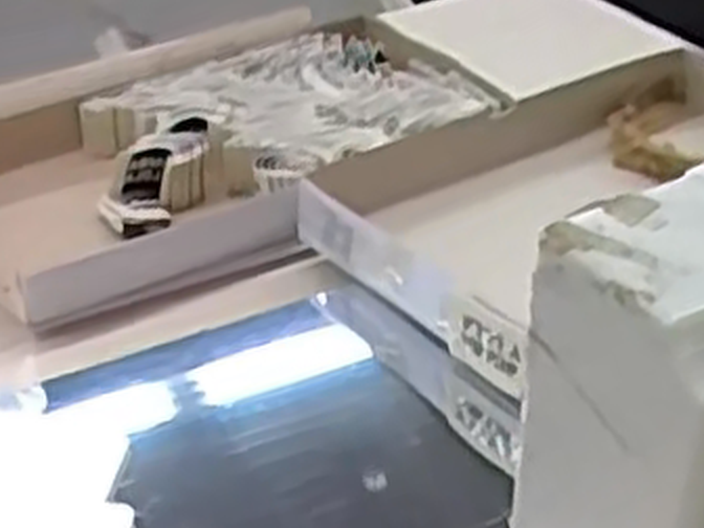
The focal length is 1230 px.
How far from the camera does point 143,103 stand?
0.755m

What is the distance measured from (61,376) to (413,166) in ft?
0.758

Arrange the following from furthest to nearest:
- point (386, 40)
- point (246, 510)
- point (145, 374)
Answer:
point (386, 40) > point (145, 374) > point (246, 510)

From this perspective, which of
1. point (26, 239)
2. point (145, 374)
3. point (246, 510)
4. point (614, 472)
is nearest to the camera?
point (614, 472)

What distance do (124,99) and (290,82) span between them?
0.104 metres

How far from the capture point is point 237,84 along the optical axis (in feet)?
2.541

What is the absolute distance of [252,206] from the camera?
2.208 ft

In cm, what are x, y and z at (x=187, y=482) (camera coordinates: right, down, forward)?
(-6.7, 9.0, 50.6)

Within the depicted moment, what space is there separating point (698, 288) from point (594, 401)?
0.090 feet

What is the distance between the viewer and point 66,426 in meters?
0.544

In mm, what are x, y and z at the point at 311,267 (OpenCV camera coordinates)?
(-24, 2, 689)

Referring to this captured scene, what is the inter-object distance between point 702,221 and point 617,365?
1.19 inches

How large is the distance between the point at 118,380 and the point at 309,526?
0.461 feet

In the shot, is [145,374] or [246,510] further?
[145,374]

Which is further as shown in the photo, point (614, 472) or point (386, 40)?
point (386, 40)

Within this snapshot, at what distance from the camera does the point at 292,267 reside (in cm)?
68.4

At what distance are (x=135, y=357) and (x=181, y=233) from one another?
0.086 metres

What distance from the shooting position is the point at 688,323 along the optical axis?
0.210 meters

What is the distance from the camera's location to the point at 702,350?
0.209m

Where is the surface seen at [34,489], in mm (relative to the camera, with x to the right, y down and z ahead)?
(-132, 95, 505)

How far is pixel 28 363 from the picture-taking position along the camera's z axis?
605 millimetres

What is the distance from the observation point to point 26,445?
1.748 feet

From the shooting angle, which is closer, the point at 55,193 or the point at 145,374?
the point at 145,374
